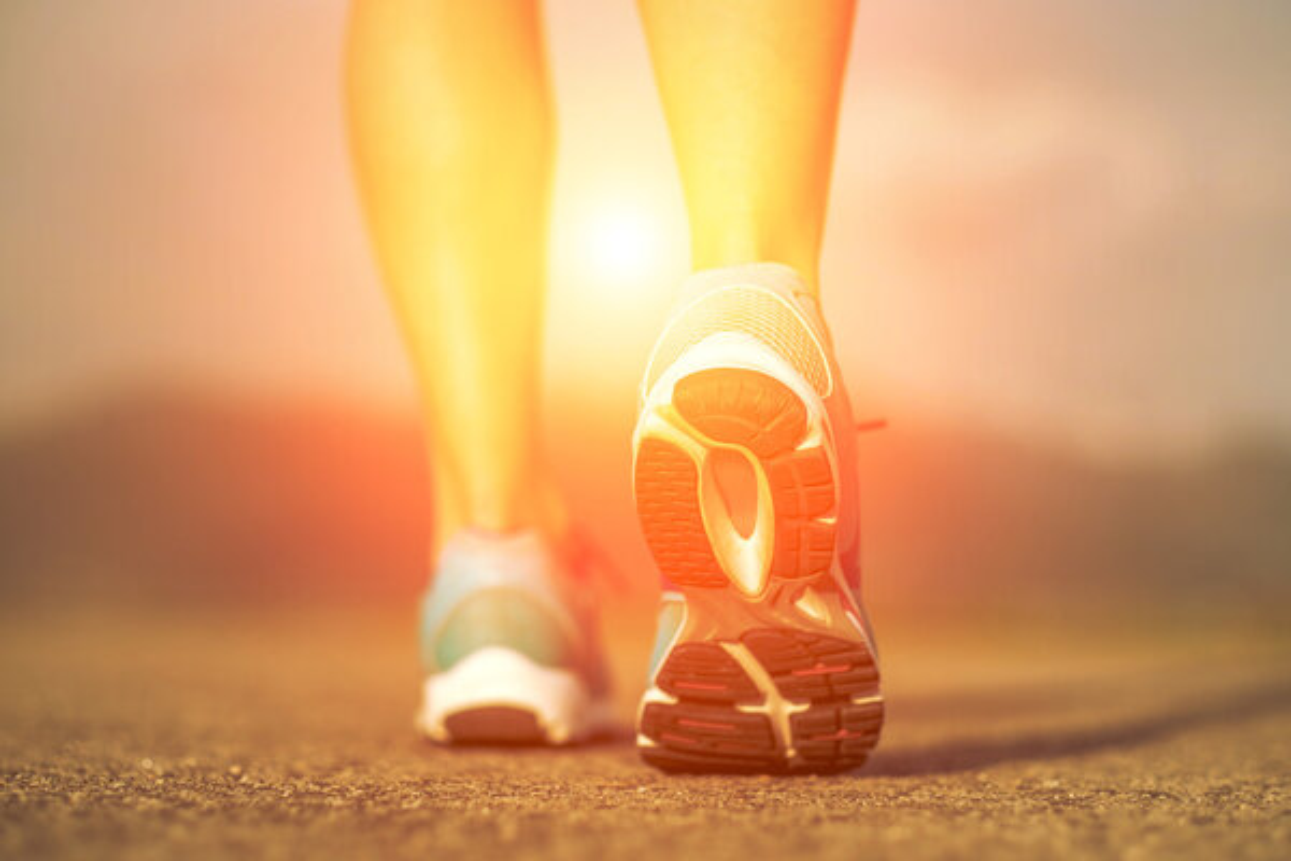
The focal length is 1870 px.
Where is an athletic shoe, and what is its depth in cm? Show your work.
Position in the image: (754, 534)
Opposite edges: (736, 267), (767, 771)
Span in pixels = sqrt((767 - 736)^2 + (771 - 267)^2) = 505 px
Physical span ≈ 20.9 cm
Depth = focal length * physical span / span in pixels = 1870 * 20.9 / 505 = 77.4 cm
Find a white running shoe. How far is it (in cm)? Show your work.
Position in the image: (511, 644)
Opposite edges: (487, 532), (530, 743)
Span in pixels = sqrt((530 - 487)^2 + (743 - 532)^2) = 215 px
Physical span ≈ 10.8 cm
Depth = focal length * physical span / span in pixels = 1870 * 10.8 / 215 = 93.9 cm
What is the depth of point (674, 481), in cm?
76.8
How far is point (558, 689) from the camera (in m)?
0.945
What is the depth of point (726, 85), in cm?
82.3
